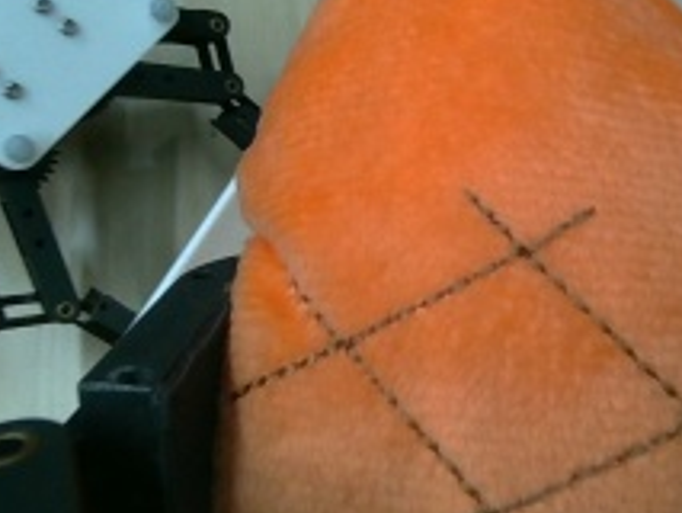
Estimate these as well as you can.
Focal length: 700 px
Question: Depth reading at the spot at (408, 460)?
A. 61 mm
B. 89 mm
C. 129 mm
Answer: A. 61 mm

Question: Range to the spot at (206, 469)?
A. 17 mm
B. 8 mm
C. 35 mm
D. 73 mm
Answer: D. 73 mm

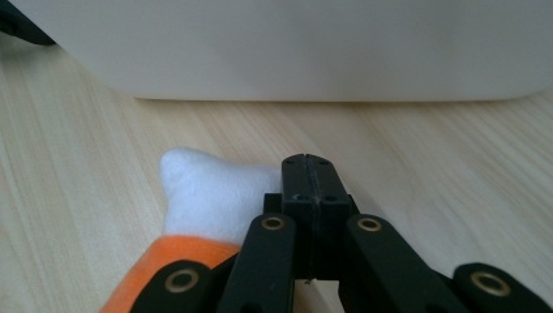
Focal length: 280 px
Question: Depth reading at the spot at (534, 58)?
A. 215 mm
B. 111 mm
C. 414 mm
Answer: B. 111 mm

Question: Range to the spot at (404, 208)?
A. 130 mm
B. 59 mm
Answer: A. 130 mm

